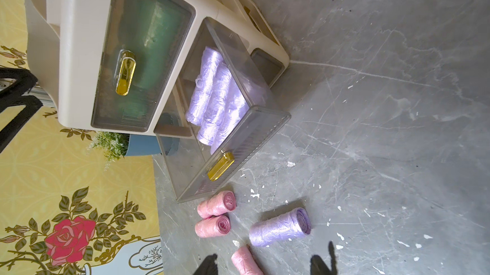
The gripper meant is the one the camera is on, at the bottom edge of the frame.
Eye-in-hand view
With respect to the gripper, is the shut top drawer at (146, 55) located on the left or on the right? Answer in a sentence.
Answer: The answer is left.
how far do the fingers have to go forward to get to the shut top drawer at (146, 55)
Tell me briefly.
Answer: Approximately 6.9 in.
